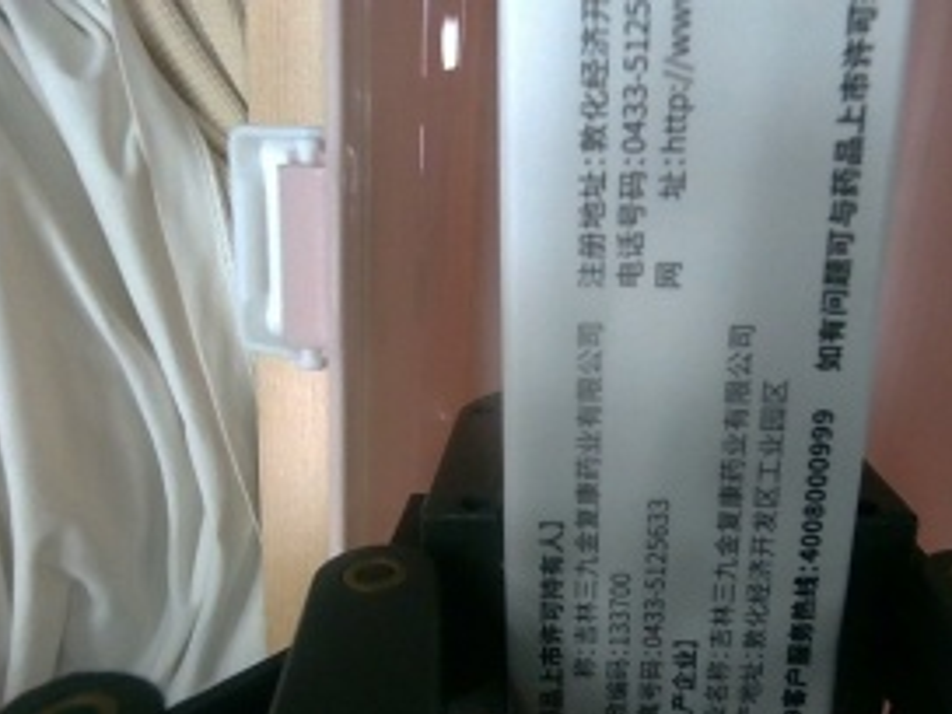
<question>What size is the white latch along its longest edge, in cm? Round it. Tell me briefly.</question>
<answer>4 centimetres.</answer>
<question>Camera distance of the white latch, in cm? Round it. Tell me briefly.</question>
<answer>Approximately 14 centimetres.</answer>
